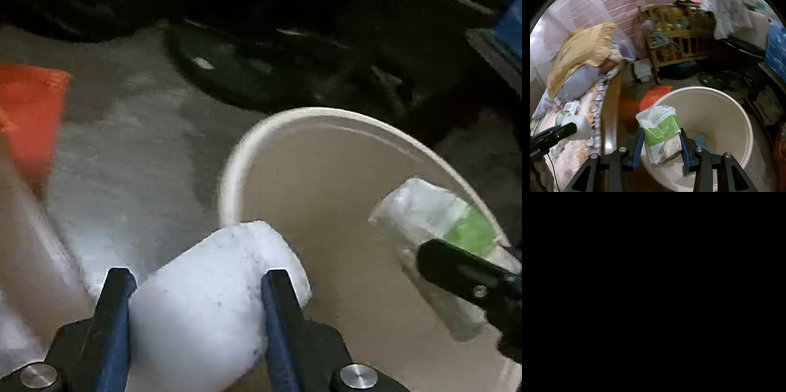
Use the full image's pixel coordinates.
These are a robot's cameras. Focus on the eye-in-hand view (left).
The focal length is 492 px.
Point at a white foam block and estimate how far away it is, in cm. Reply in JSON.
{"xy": [216, 326], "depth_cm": 11.9}
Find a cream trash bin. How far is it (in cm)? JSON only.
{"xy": [363, 126], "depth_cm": 40.1}
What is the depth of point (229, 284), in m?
0.125
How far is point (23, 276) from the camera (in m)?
0.220
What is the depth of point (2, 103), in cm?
75.6
